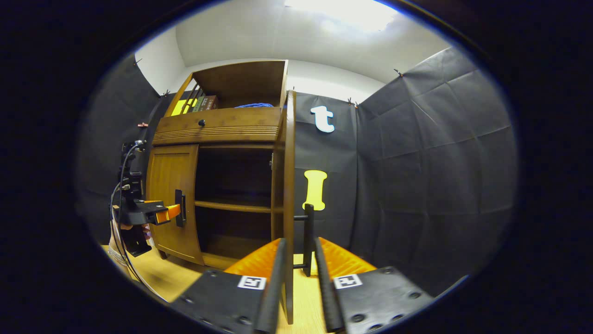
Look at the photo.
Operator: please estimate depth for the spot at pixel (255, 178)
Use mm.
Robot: 811
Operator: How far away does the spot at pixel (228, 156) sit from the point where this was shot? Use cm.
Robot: 61.2
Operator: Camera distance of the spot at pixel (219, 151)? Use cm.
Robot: 51.7
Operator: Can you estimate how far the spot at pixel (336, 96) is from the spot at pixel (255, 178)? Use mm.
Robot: 1228
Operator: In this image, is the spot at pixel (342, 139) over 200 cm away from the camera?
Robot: No
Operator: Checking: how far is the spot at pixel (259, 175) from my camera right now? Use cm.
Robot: 81.8
